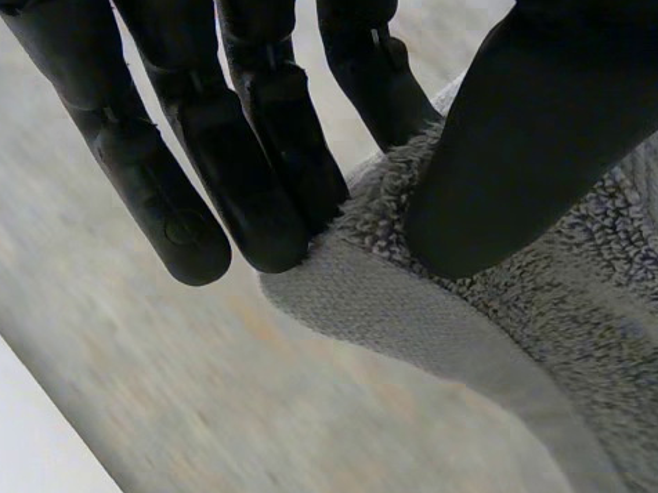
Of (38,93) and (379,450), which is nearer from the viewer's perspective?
(379,450)

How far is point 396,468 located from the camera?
51.7 cm

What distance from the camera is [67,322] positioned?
62.6 cm

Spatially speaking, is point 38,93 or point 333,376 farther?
point 38,93

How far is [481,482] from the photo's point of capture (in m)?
0.499

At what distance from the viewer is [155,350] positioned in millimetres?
598

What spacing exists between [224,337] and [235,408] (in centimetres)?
7.6

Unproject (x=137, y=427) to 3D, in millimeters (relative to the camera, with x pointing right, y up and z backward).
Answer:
(-209, -198, -582)

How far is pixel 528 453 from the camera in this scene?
1.634 feet

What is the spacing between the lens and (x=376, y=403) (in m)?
0.536

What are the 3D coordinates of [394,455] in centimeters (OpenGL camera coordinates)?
(6.5, -20.5, -52.1)

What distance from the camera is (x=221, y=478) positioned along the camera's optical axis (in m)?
0.551

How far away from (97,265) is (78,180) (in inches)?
4.36

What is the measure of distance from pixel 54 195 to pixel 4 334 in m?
0.176

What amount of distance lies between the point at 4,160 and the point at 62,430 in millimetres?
342

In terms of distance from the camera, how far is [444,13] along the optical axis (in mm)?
576
